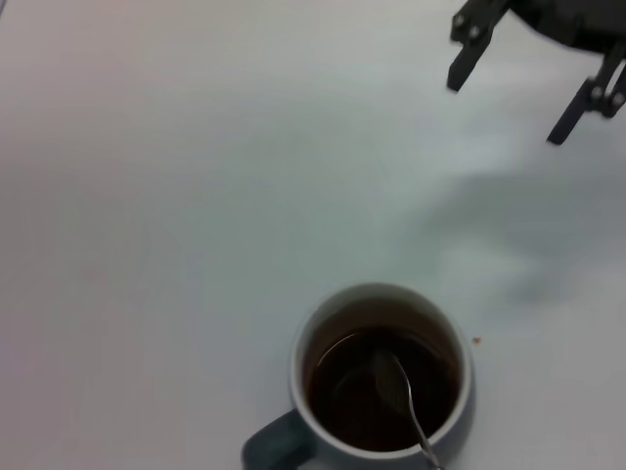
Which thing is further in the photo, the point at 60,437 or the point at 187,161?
the point at 187,161

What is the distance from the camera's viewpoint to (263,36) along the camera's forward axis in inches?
18.35

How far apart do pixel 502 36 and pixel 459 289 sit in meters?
0.20

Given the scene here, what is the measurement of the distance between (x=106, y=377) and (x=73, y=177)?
0.498 ft

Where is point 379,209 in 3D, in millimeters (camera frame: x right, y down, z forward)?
(47, -19, 388)

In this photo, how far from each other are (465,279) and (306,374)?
123 millimetres

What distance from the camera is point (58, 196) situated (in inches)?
16.84

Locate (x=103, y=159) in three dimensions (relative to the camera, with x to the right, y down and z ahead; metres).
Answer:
(-0.148, -0.057, 0.436)

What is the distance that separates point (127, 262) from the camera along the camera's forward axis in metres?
0.40

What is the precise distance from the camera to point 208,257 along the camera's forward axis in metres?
0.39

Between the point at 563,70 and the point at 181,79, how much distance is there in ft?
0.91

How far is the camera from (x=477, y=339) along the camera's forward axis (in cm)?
34.4

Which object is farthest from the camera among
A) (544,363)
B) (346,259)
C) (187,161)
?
(187,161)

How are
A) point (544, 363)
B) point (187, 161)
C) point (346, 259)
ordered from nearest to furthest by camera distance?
point (544, 363), point (346, 259), point (187, 161)

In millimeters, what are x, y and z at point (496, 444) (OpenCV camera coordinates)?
(101, 110, 319)

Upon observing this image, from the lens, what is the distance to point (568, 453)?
31.2 cm

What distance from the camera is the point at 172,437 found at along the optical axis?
345 mm

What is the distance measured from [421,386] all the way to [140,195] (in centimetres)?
23.1

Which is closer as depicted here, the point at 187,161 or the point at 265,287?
the point at 265,287

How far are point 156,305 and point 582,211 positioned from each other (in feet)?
0.89

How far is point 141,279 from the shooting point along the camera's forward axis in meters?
0.39

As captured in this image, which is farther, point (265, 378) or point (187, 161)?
point (187, 161)

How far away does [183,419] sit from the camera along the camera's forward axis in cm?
34.8
